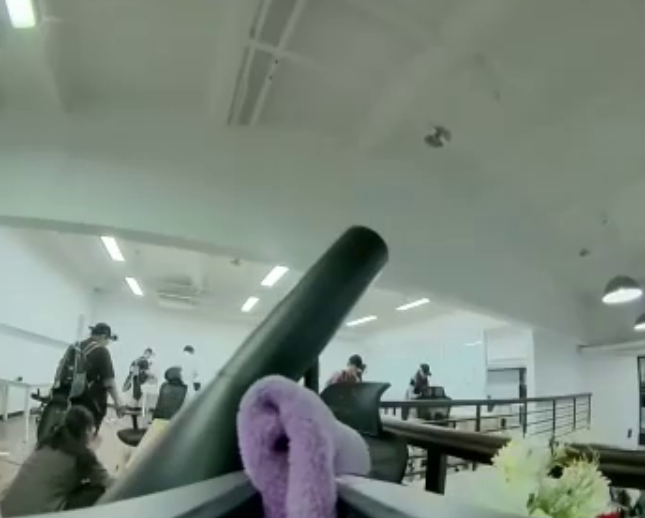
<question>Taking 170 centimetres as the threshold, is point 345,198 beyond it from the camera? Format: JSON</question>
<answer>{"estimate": true}</answer>
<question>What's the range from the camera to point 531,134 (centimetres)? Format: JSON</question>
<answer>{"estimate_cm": 230.4}</answer>
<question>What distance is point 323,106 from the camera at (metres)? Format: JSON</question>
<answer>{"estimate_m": 2.529}</answer>
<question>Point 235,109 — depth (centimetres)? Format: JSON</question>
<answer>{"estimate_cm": 235.7}</answer>
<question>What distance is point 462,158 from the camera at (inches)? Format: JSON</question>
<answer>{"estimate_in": 106.7}</answer>
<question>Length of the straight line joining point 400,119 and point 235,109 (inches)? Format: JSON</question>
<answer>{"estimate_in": 56.2}</answer>
